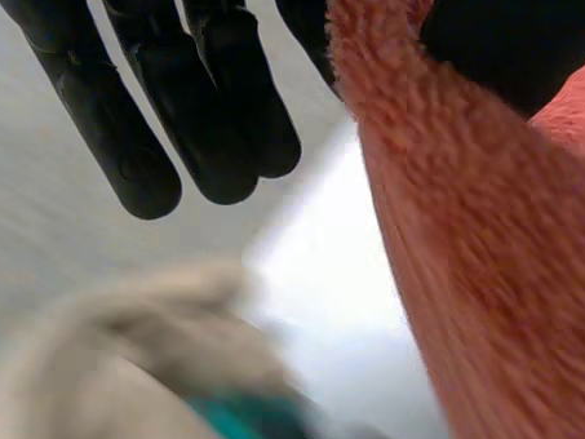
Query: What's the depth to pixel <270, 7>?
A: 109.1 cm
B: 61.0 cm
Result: B: 61.0 cm
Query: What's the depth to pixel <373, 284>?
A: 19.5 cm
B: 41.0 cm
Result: B: 41.0 cm
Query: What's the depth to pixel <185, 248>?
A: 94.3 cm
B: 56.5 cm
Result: B: 56.5 cm
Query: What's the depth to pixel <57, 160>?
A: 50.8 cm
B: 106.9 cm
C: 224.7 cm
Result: A: 50.8 cm
